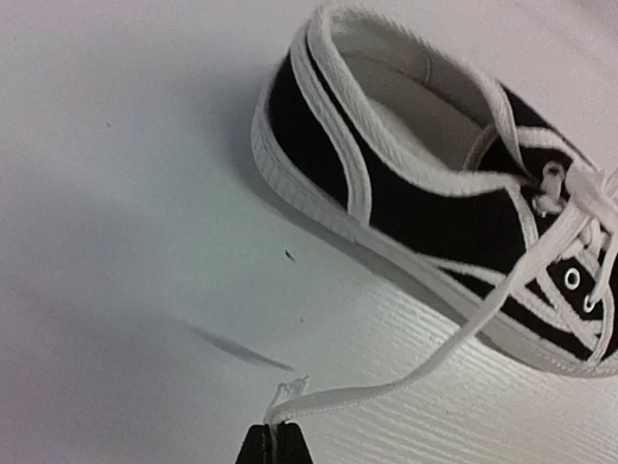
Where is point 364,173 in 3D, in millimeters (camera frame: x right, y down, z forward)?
(18, -18, 127)

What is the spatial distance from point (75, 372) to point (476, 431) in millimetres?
208

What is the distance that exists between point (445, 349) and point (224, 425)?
0.367 feet

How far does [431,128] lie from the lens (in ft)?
0.54

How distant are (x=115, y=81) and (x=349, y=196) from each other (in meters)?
0.15

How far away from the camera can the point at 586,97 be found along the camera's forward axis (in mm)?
211

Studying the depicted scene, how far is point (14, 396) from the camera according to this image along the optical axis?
0.17m

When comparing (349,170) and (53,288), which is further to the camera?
(53,288)

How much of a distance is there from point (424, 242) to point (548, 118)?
0.459ft

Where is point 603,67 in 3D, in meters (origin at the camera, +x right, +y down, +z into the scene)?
(0.208, -0.114, 0.216)

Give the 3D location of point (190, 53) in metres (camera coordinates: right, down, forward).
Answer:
(-0.063, -0.097, 0.198)

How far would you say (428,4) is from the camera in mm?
212

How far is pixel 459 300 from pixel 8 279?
8.90 inches

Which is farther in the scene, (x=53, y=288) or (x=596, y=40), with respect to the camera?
(x=596, y=40)

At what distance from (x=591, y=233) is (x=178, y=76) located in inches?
8.30

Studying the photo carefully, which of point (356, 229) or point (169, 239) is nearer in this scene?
point (356, 229)

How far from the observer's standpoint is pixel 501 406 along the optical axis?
18.2 cm

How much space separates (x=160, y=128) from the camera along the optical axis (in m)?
0.19

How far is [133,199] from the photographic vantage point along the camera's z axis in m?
0.19

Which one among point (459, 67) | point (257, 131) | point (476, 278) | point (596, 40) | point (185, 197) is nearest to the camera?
point (459, 67)

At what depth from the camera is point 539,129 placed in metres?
0.12

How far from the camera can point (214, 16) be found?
0.20 metres

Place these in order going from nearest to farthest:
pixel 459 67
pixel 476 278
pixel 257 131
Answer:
pixel 459 67 < pixel 476 278 < pixel 257 131
